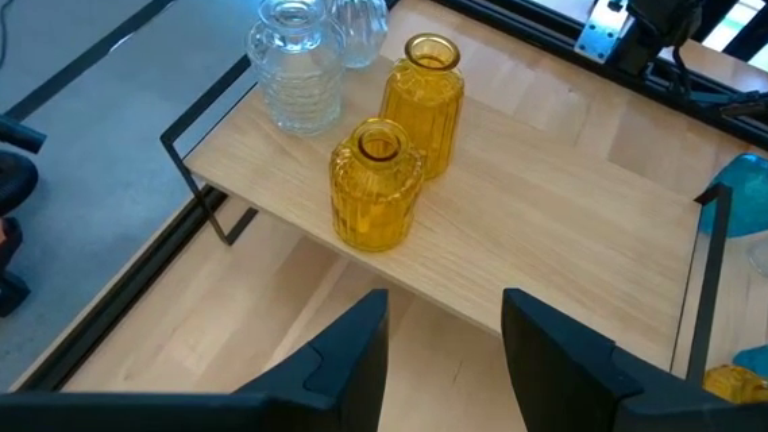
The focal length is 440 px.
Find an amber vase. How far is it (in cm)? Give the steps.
Location: (421, 103)
Opposite edges: (383, 95), (459, 111)
Size in pixels = √((459 − 383)² + (111 − 95)²) = 78 px
True size ≈ 5.4 cm
Distance from the camera = focal length × true size ÷ size in pixels = 440 × 5.4 ÷ 78 = 30.5 cm
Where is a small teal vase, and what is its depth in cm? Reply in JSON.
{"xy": [764, 180], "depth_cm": 47.0}
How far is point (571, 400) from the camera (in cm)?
7.1
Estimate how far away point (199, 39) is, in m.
1.712
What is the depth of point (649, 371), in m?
0.065
